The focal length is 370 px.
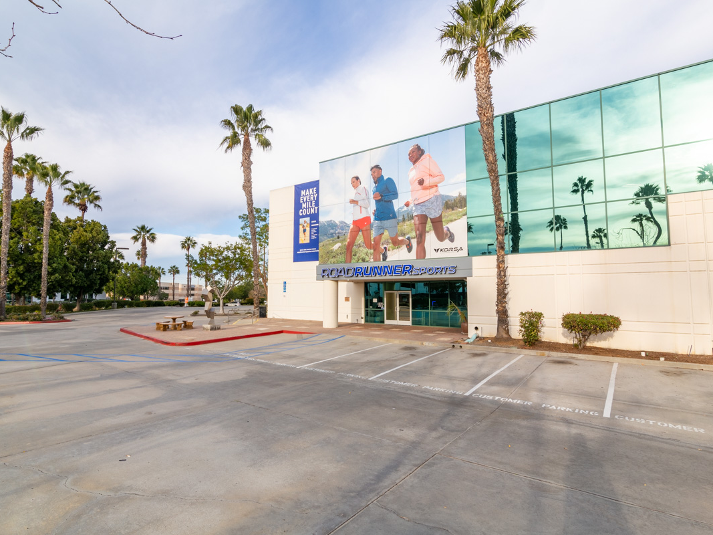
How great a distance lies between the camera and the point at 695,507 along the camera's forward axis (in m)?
4.24

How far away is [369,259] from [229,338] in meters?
10.2

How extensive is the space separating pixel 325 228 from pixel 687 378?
21.5 meters

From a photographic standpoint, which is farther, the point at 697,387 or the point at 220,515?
the point at 697,387

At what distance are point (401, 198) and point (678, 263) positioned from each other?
44.1 feet

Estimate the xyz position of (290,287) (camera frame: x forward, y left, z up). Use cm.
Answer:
(3006, 538, -160)

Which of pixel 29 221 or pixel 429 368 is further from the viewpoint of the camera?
pixel 29 221

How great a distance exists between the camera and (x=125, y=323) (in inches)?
1128

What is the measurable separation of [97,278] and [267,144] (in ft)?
104

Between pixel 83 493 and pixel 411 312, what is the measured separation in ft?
72.0

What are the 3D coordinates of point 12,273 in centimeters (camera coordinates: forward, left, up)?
(3594, 3389, -63)

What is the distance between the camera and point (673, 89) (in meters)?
15.1

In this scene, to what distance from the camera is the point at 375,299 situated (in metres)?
26.6

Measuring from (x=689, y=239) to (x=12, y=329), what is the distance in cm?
3630

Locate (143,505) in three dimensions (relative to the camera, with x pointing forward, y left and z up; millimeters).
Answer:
(4006, 2323, -2594)

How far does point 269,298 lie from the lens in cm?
3132

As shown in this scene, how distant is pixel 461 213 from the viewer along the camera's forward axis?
20108 millimetres

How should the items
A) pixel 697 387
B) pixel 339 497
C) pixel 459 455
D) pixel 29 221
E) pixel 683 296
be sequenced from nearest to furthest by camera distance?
pixel 339 497 → pixel 459 455 → pixel 697 387 → pixel 683 296 → pixel 29 221

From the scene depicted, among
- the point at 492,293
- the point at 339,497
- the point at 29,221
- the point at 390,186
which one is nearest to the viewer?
the point at 339,497

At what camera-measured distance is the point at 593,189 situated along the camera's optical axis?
54.0 ft

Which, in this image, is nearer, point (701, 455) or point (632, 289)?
point (701, 455)

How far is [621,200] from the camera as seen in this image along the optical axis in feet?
51.9

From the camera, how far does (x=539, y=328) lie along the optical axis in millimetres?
16202
